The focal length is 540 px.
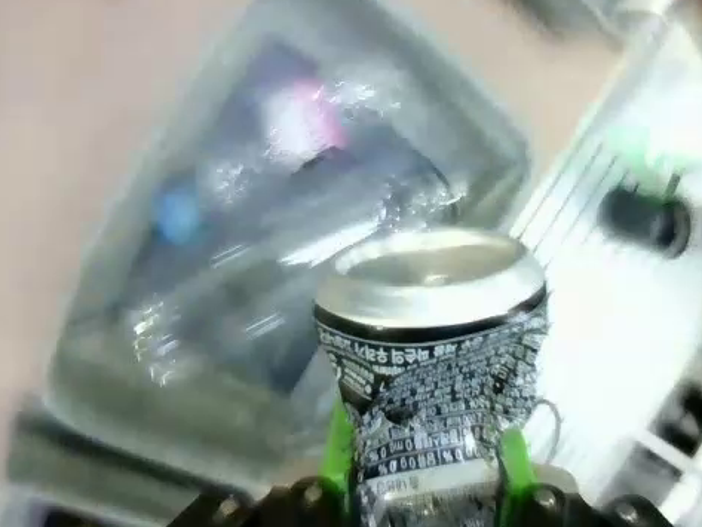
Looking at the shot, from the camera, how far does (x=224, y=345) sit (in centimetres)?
39.6

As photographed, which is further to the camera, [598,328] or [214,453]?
[598,328]

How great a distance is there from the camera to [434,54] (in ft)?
0.994

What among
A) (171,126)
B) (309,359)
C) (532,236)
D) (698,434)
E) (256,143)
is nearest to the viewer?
(171,126)

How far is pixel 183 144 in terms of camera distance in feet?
1.131

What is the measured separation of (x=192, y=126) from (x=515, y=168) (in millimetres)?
219

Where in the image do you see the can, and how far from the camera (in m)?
[432, 383], 0.118 m

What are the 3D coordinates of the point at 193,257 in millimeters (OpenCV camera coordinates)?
(-112, -5, 373)

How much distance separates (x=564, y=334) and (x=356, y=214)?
0.411 meters

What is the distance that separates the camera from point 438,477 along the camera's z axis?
0.121 m

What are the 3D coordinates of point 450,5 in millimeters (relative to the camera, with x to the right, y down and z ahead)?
(75, -205, 387)

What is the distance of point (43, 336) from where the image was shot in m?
0.361

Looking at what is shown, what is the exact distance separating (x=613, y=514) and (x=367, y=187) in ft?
1.064

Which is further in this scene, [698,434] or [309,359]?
[698,434]

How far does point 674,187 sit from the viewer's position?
64.9 cm

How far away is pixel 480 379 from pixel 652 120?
640 millimetres

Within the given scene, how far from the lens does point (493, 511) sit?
120 millimetres

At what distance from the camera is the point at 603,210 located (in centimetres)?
64.4
